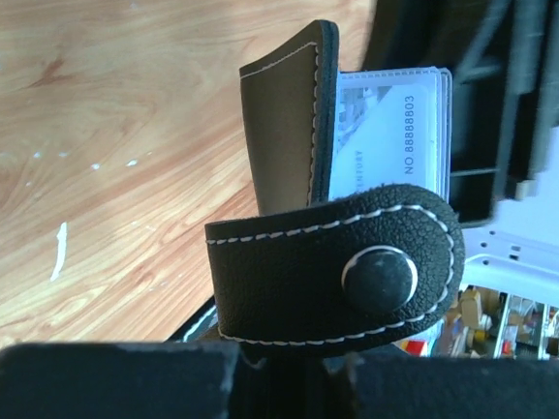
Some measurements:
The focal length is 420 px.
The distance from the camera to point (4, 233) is 22.3 centimetres.
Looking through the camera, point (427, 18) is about 16.5 centimetres away.
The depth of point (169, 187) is 31.1 centimetres.
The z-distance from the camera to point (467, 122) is 16.0 centimetres.
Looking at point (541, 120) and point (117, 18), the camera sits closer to point (541, 120).
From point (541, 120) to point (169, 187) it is 23.9 centimetres.
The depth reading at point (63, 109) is 24.0 centimetres.
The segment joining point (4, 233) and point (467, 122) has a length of 23.0 centimetres.
